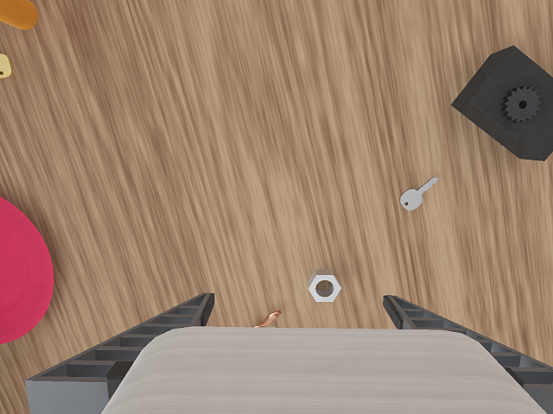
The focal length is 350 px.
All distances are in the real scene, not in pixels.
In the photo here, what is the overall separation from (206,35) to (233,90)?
59 millimetres

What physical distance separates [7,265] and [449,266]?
51.1 cm

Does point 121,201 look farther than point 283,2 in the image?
Yes

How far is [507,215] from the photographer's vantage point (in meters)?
0.390

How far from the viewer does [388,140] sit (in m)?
0.377

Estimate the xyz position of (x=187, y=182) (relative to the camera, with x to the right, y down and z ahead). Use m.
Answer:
(-0.099, -0.027, 0.391)

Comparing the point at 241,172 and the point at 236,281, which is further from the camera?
the point at 236,281

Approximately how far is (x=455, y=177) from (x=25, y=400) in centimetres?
59.1

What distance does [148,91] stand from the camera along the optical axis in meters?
0.372

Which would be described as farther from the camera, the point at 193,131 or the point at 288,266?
the point at 288,266

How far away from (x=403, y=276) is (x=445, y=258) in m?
0.051

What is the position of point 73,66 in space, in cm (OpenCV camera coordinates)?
(-21.2, -14.7, 36.9)

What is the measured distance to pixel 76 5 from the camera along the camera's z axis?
0.357 meters

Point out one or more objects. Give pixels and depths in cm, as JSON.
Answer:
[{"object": "nut", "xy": [327, 293], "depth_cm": 40.3}, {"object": "gear", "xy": [526, 102], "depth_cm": 32.3}, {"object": "box", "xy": [491, 94], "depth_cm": 32.9}, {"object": "key", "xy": [415, 195], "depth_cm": 38.4}]

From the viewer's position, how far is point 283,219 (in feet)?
1.301

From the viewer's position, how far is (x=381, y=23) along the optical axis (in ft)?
1.163

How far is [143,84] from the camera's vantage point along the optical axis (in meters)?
0.371

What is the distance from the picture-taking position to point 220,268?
41.0cm
